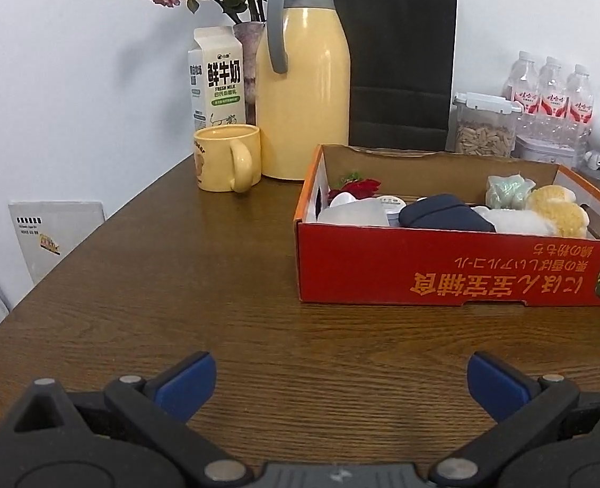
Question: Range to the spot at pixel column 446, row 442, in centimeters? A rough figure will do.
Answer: 20 cm

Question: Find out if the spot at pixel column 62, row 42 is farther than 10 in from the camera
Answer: yes

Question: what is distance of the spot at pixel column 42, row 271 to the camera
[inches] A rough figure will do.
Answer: 44 in

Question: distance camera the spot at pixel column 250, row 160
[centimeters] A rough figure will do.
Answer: 49 cm

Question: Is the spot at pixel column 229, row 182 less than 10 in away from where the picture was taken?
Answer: no

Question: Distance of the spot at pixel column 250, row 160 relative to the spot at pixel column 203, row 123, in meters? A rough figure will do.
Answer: 0.20 m

